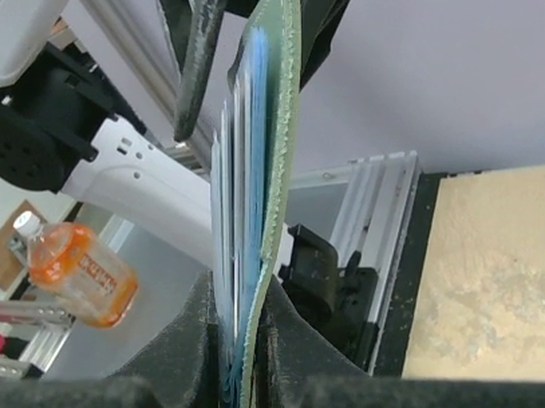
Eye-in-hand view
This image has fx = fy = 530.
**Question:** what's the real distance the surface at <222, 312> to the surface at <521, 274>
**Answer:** approximately 0.499 m

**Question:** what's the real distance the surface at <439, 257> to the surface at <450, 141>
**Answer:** approximately 0.174 m

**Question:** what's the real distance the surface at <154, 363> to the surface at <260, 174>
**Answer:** approximately 0.044 m

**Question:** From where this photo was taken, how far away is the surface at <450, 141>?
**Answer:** approximately 0.687 m

